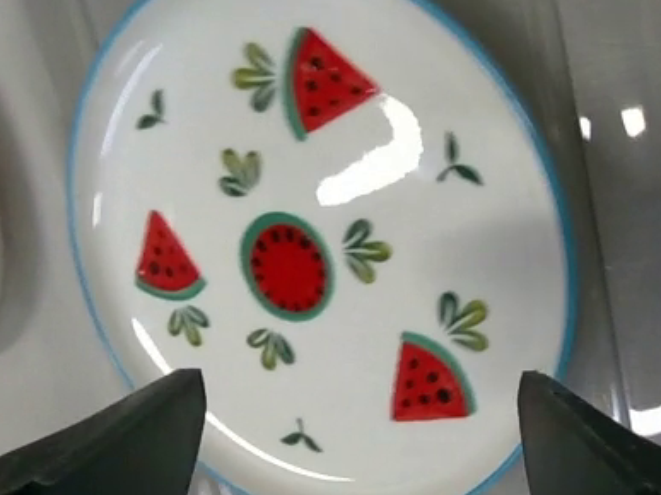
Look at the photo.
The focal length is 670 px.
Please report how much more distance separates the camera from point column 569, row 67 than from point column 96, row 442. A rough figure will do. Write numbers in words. nine centimetres
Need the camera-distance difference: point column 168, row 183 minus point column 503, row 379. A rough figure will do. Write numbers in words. six centimetres
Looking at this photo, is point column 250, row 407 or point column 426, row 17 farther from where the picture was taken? point column 250, row 407
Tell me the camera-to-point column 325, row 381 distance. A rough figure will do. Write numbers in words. twenty-five centimetres
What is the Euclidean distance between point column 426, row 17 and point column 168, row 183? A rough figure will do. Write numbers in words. twelve centimetres
